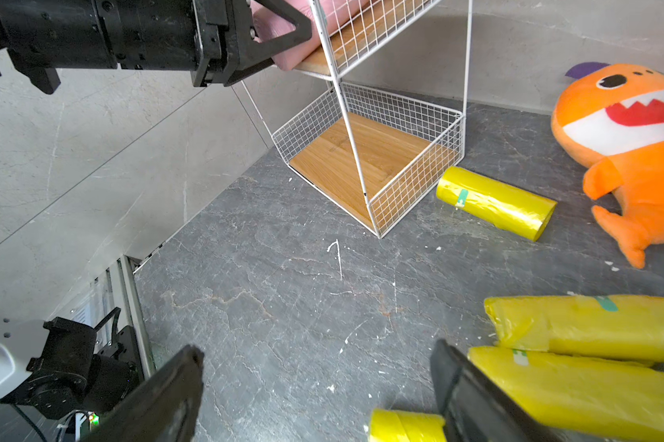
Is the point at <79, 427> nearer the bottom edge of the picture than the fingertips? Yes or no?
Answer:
Yes.
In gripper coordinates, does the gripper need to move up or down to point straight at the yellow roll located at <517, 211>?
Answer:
Down.
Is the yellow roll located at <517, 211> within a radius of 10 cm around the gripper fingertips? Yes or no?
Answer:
No.
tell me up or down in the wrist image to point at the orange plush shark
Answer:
Up.
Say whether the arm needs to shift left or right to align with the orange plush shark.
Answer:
Right.
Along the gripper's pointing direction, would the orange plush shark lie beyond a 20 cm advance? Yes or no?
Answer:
Yes.
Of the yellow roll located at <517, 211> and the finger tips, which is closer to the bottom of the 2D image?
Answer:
The finger tips.
